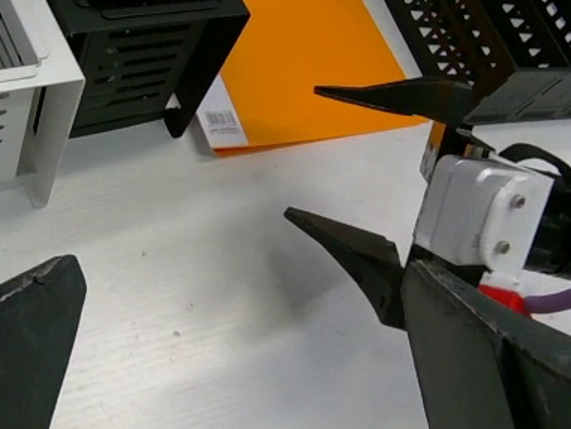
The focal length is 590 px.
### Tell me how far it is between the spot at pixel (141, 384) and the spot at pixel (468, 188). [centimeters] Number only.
21.4

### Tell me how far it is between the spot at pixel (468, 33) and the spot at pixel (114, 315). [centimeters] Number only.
40.9

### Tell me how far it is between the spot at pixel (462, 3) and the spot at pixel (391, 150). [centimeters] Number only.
15.9

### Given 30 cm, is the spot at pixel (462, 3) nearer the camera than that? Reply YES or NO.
NO

